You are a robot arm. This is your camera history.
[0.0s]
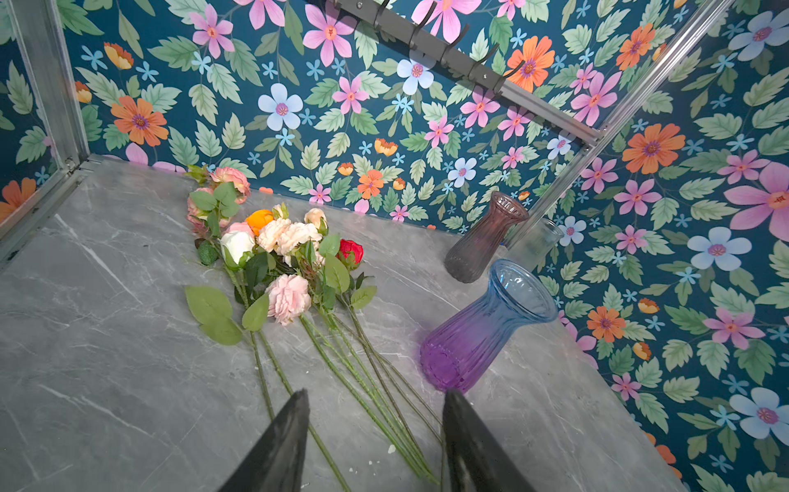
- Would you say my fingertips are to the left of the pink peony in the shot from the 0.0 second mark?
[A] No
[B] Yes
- A
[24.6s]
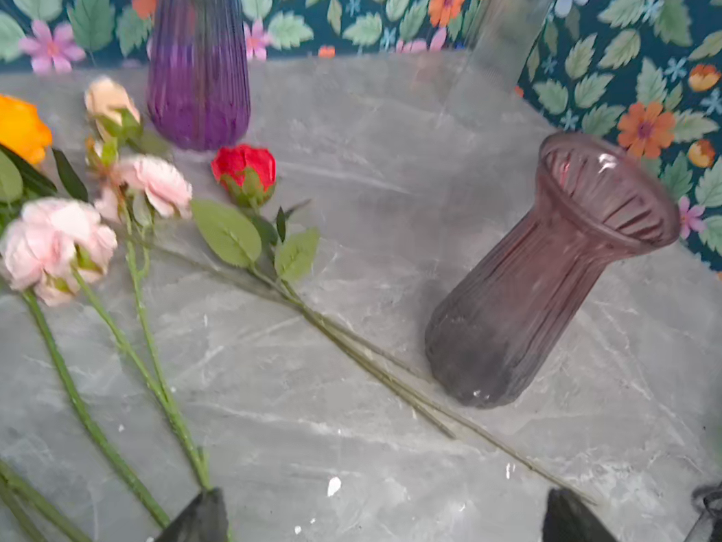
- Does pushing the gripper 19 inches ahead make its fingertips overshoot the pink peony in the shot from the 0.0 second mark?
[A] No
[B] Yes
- B
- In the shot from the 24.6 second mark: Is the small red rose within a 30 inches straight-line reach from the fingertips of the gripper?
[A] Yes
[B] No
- A
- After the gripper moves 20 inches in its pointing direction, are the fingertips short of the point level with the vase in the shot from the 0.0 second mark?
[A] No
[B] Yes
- A
